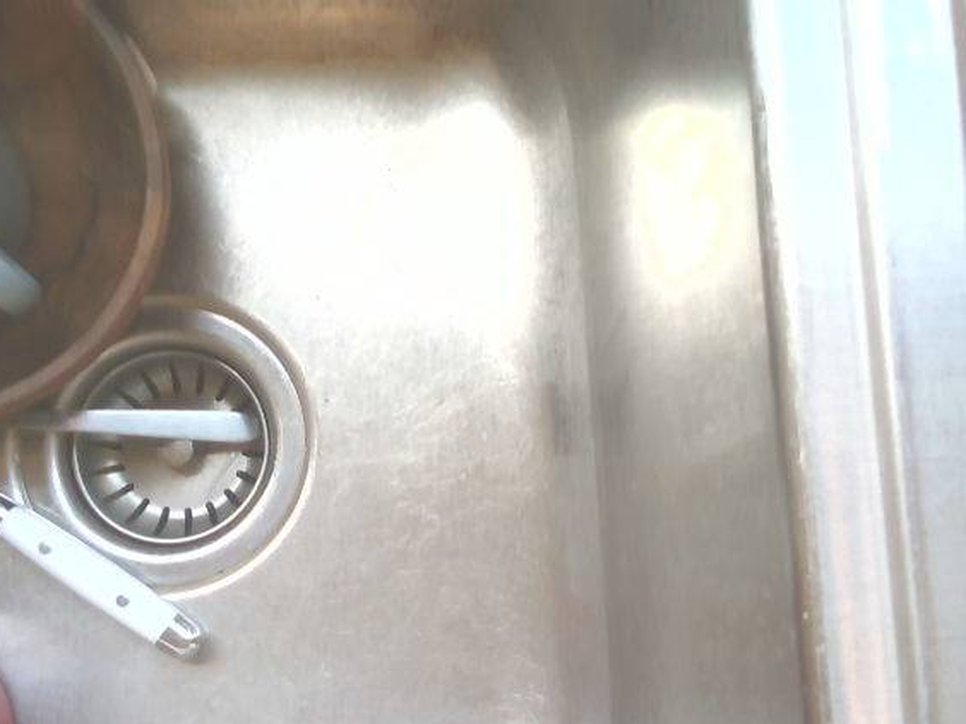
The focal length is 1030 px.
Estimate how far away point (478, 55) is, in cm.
41.9
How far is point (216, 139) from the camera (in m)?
0.421
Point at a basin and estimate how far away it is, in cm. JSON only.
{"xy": [477, 213], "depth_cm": 41.8}
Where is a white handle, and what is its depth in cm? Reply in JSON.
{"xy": [119, 594], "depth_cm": 40.6}
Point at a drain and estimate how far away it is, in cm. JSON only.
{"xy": [172, 492], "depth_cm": 42.2}
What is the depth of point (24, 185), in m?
0.405
